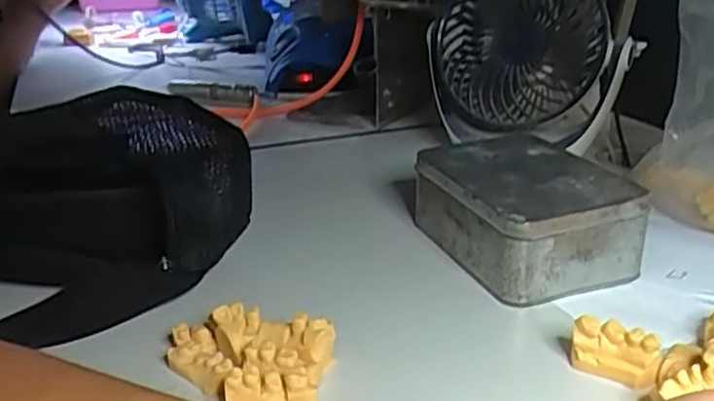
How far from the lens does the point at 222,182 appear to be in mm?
410

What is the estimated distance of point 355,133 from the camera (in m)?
0.657

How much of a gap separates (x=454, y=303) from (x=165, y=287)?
323 millimetres

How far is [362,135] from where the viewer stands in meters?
0.652

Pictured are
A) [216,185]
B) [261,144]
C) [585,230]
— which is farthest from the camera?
[261,144]

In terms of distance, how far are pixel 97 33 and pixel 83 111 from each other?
0.686 meters

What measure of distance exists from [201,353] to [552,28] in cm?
35.7

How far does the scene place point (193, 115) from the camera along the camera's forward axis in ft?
1.548

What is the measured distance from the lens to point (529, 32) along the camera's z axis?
0.526 meters

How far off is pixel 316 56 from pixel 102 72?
37.3 cm

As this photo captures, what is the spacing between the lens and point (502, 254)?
37.3 cm

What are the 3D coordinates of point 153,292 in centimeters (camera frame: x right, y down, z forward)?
(-11.2, 5.1, 38.4)

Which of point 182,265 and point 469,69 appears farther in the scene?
point 469,69

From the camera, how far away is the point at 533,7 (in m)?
0.525

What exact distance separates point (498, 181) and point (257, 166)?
0.835 ft

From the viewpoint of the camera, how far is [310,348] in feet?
1.050

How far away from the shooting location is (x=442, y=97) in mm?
567

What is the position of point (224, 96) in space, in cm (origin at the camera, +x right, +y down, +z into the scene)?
(-14.5, -11.3, 76.0)

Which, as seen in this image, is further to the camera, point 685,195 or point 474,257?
point 685,195

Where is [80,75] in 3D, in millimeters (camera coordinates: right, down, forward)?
(-395, -178, 996)

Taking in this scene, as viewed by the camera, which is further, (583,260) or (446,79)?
(446,79)

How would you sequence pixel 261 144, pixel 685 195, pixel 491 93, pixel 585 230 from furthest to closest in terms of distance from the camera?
pixel 261 144, pixel 491 93, pixel 685 195, pixel 585 230

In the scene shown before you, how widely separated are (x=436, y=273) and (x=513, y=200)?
25.2 centimetres
